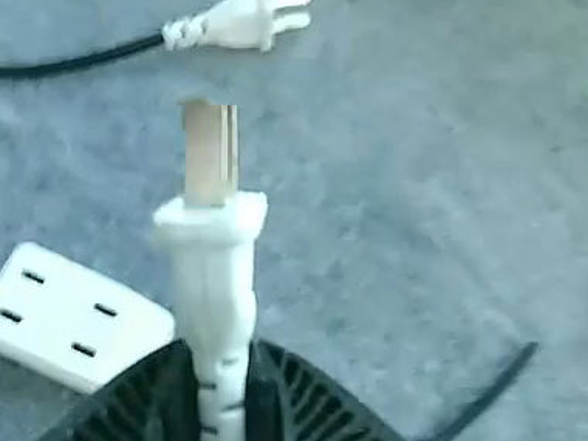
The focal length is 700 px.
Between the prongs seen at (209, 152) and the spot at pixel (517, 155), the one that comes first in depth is the prongs seen at (209, 152).
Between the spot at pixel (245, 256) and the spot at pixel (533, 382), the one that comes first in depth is the spot at pixel (245, 256).
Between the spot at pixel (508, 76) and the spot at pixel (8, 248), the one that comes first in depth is the spot at pixel (8, 248).
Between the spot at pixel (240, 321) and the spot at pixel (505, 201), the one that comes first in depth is the spot at pixel (240, 321).
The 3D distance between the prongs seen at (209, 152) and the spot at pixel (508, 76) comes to 18.2 centimeters.
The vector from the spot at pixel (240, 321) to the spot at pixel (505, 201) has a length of 14.9 centimeters.
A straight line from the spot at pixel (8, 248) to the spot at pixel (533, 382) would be 16.4 centimeters long.
